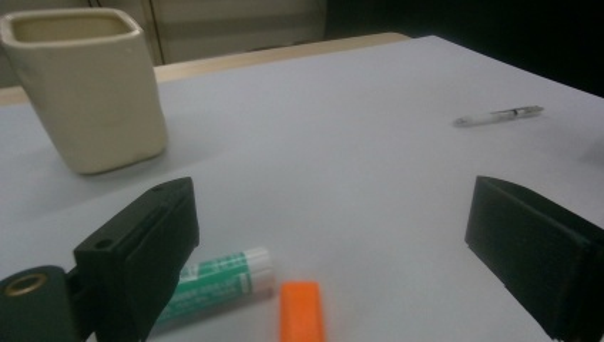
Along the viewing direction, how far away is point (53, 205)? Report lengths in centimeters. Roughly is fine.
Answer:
about 23 cm
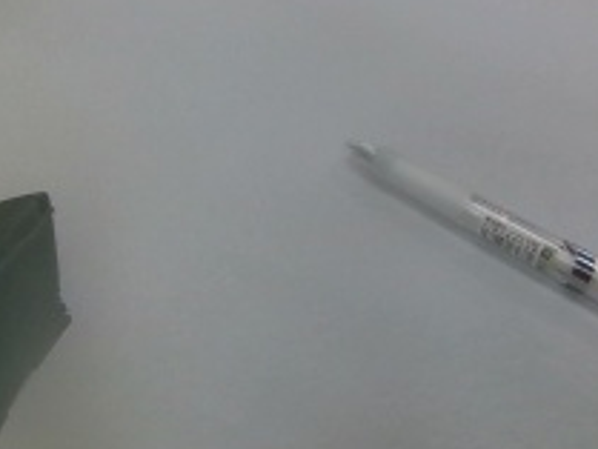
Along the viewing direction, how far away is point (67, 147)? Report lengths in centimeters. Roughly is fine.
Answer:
about 24 cm
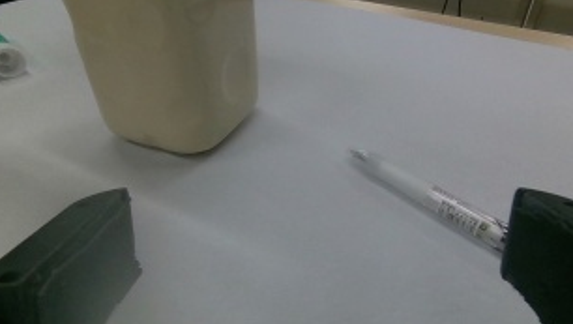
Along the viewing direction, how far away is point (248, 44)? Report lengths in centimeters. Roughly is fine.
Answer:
about 24 cm
